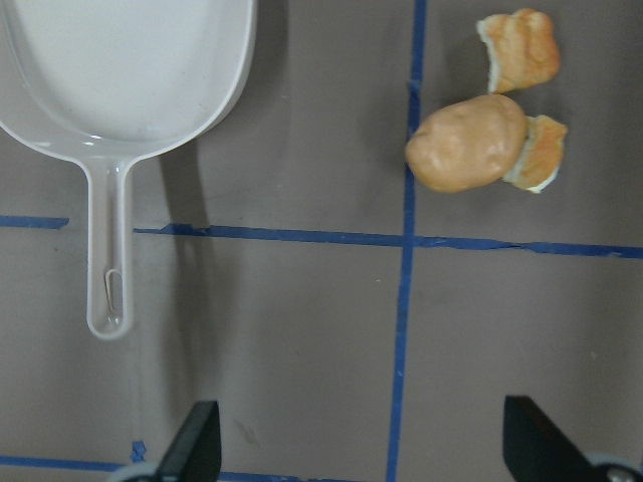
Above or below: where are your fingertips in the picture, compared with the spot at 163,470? above
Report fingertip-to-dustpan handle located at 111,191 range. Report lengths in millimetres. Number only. 261
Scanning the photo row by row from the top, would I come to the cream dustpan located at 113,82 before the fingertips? yes
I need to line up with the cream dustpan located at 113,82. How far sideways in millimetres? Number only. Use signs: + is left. +190
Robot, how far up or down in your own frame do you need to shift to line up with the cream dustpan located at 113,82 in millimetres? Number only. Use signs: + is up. +164
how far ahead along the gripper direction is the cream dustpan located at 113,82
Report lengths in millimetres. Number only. 251
